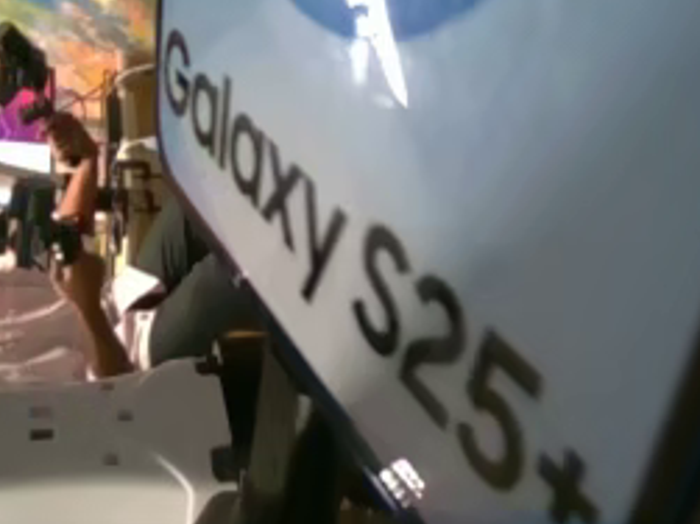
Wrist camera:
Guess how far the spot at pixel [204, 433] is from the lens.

The spot at pixel [204, 433] sits about 32.5 cm away.

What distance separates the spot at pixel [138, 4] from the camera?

It's 247.4 cm away.

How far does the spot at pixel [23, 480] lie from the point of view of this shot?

The camera is 30.0 cm from the spot at pixel [23, 480].

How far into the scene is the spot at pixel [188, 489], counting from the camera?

Around 31.2 cm.

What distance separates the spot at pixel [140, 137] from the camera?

I'd say 231.5 cm.

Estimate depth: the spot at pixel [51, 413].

About 32.1 cm.

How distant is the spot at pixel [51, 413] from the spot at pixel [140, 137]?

Straight line: 207.7 cm.

